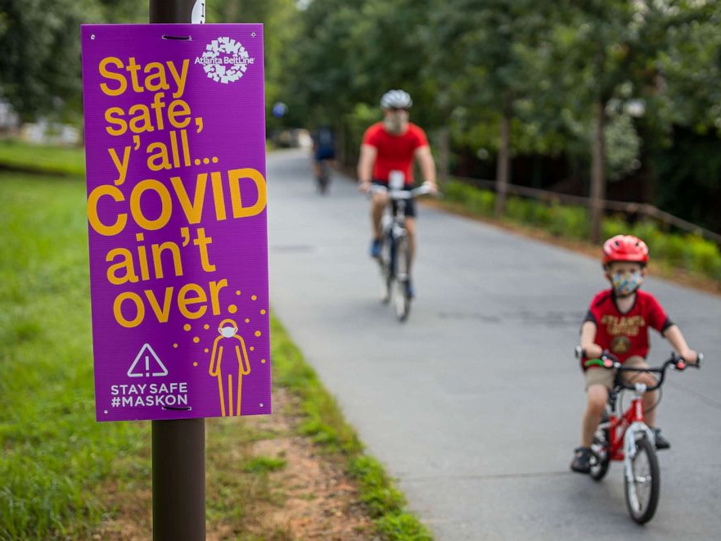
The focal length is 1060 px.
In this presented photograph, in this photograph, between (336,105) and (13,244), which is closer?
(13,244)

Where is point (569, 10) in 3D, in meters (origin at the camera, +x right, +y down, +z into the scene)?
(3.21, -4.00, 16.23)

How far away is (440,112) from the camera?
27.2 m

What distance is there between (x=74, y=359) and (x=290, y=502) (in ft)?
10.6

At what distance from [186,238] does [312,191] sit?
25.1 m

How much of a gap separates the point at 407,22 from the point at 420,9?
1.52ft

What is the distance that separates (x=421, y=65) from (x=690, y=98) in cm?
1738

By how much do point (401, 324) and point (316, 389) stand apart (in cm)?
259

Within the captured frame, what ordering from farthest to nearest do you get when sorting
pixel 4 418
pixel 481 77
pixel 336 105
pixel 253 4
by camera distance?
1. pixel 253 4
2. pixel 336 105
3. pixel 481 77
4. pixel 4 418

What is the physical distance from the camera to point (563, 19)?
16688 millimetres

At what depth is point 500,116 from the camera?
23.5m

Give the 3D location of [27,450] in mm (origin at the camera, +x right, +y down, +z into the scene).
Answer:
(-1694, 916, 5413)

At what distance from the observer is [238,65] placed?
3.16 metres

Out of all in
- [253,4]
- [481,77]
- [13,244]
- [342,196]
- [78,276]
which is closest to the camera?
[78,276]

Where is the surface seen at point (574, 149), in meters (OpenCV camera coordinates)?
(4.59, -2.59, 22.61)

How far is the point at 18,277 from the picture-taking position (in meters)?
11.3

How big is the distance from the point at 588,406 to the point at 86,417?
9.47 feet

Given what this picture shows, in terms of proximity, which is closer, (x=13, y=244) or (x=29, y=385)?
(x=29, y=385)

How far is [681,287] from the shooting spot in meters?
11.9

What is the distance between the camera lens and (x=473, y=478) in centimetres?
514

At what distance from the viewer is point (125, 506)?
15.2 feet

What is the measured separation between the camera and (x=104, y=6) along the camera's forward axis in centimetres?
3215

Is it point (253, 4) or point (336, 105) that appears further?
point (253, 4)
